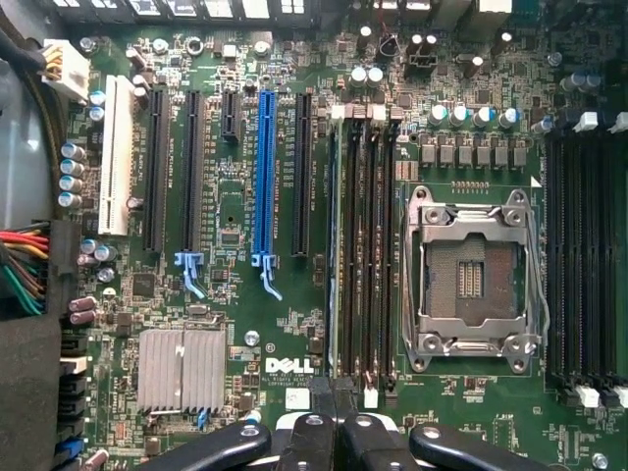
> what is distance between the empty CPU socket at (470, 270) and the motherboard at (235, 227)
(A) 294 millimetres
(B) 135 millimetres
B
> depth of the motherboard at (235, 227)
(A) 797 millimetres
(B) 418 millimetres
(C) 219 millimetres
C
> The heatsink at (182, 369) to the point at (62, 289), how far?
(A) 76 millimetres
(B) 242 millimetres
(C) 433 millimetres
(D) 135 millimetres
A
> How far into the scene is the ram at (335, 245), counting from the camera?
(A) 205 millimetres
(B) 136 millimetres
A
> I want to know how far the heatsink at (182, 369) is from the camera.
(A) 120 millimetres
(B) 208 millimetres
B
